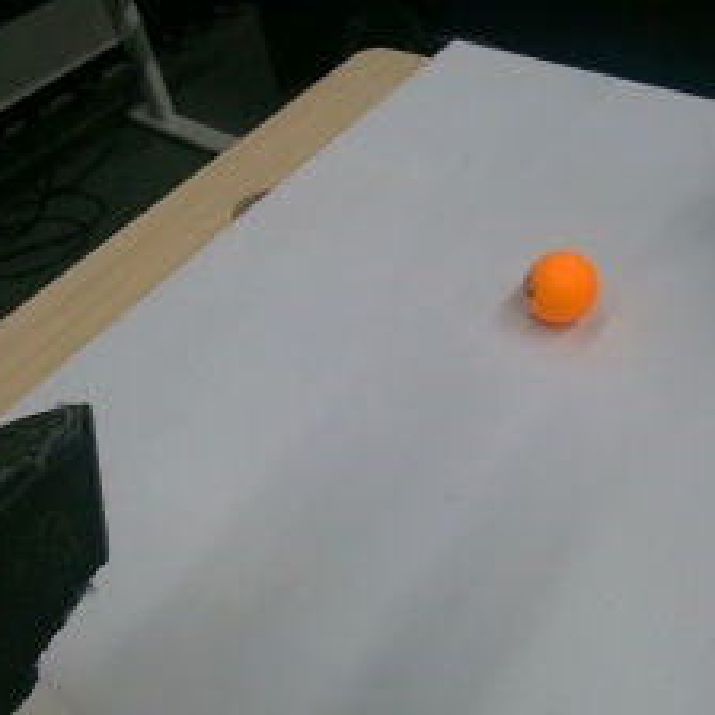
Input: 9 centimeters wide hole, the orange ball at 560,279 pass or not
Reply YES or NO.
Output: YES
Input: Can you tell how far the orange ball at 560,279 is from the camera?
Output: around 37.4 centimeters
